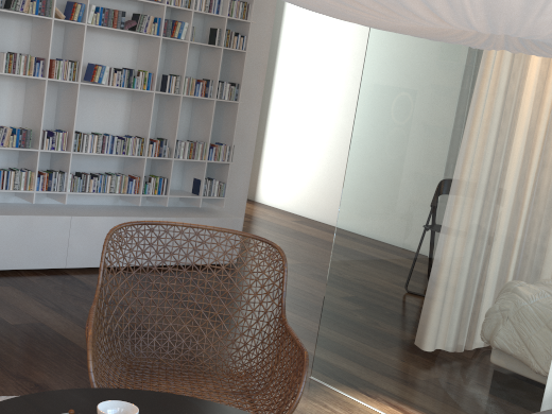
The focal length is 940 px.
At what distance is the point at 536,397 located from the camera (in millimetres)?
3326

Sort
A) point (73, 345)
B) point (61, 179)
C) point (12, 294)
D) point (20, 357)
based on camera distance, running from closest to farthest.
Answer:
point (20, 357) → point (73, 345) → point (12, 294) → point (61, 179)

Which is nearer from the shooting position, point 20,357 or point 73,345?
point 20,357

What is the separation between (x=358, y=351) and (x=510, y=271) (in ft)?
2.72

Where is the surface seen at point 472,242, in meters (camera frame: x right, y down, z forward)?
(0.74, 0.14, 3.55)

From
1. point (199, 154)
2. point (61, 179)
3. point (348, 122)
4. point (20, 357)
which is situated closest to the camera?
point (20, 357)

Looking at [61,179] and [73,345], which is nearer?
[73,345]

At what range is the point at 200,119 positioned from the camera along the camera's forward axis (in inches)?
241

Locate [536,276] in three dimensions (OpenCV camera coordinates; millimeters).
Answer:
(926, 248, 3340)

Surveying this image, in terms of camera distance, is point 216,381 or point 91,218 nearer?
point 216,381

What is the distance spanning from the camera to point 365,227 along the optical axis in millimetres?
3948

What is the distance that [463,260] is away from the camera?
3.58 m

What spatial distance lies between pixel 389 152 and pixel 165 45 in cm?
251

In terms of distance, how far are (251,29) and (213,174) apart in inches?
39.7

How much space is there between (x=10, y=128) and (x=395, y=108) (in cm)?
233

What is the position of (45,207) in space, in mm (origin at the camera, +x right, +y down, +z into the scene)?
(-1352, 5, 5488)

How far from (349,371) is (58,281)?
6.31ft

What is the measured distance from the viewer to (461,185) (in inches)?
141

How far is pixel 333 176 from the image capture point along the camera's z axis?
8674 millimetres

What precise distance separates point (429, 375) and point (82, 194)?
2.85 meters

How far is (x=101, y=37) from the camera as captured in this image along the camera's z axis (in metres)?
5.64

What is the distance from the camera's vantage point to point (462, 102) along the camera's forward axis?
3599 millimetres

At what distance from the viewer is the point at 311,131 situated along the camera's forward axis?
8.90 metres
